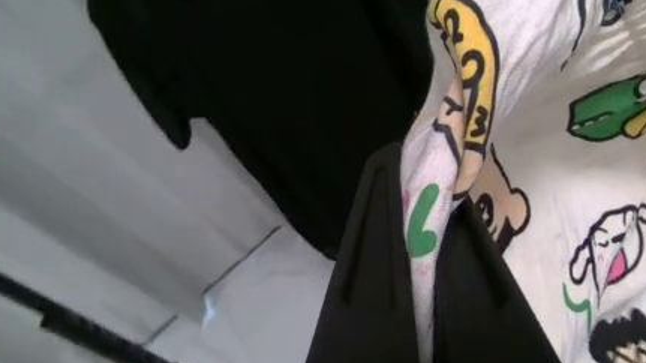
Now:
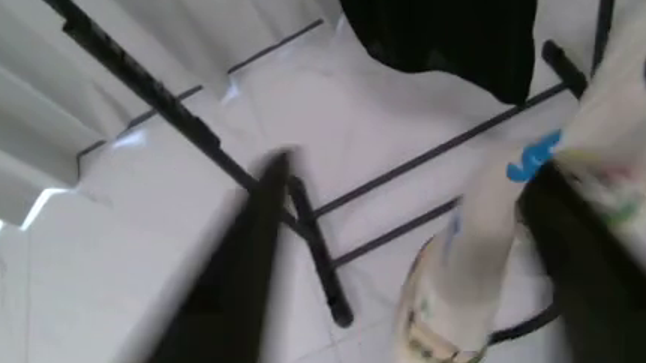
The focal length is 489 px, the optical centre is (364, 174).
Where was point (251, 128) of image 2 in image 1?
[230, 346]
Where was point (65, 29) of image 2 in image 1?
[42, 325]
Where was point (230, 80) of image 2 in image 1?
[205, 302]
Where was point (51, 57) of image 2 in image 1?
[25, 327]
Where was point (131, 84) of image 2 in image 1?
[107, 355]
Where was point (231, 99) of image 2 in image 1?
[209, 320]
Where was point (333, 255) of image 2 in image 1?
out of view
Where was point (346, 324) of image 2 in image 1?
out of view
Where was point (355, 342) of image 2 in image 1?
out of view
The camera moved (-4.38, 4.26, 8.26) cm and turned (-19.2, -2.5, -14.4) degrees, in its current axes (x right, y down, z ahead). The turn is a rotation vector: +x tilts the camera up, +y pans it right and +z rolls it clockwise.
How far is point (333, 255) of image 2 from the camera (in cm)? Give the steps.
Match in image 1: out of view, so can't triangulate
Estimated depth ≈ 113.9 cm
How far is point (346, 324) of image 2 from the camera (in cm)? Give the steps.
Match in image 1: out of view, so can't triangulate
Estimated depth ≈ 104.5 cm
